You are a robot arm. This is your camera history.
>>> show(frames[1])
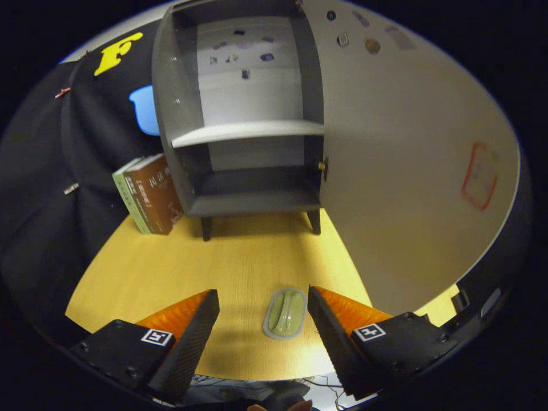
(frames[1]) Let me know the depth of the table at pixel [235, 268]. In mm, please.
approximately 427 mm
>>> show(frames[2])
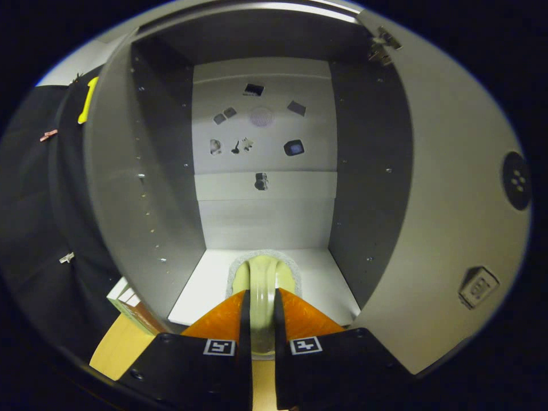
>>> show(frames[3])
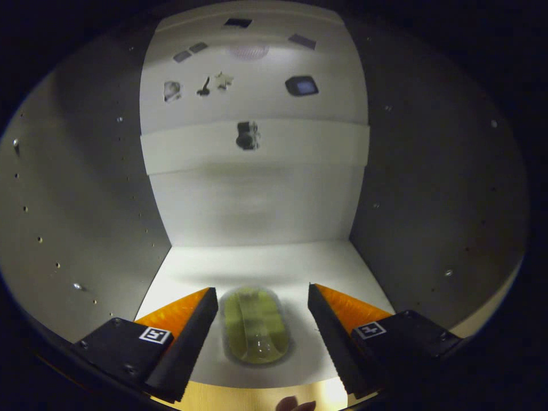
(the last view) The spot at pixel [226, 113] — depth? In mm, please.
approximately 217 mm
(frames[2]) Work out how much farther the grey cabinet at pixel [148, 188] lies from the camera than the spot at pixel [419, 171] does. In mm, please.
approximately 82 mm
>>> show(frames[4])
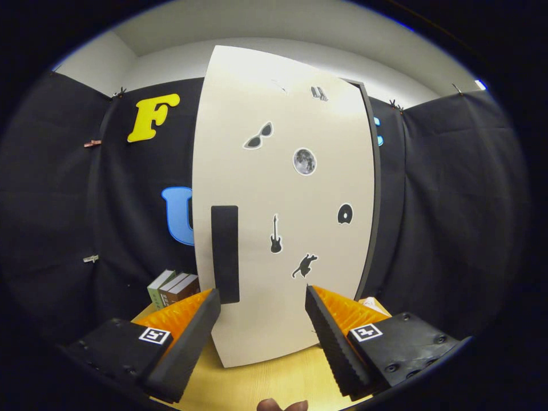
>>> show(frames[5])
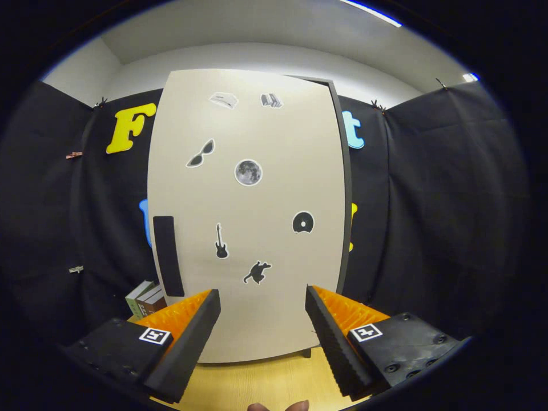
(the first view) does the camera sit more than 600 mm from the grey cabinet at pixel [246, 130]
no
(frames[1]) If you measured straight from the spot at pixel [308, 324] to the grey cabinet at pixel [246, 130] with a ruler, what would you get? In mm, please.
approximately 456 mm
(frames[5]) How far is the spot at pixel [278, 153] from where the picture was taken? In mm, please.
approximately 281 mm
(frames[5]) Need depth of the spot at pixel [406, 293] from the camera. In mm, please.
approximately 705 mm
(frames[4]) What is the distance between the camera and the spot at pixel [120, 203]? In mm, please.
approximately 600 mm
